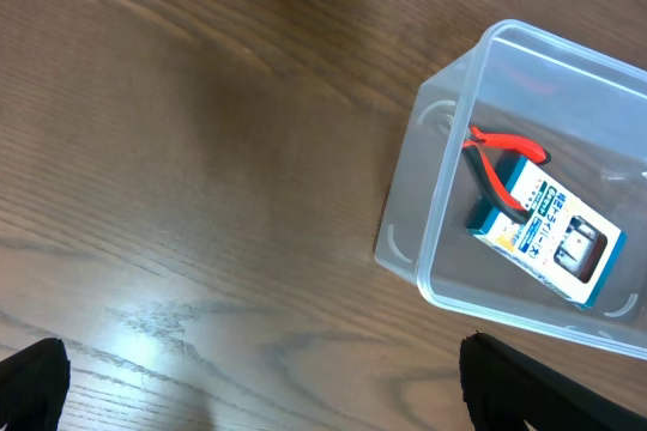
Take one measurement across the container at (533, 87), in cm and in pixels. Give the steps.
Actual size ≈ 18.5 cm
Edge pixels: (510, 325), (582, 47)
Apparent size = √((582 - 510)² + (325 - 47)²) = 287 px
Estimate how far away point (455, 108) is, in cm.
24.9
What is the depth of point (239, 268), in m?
0.311
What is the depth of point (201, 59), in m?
0.299
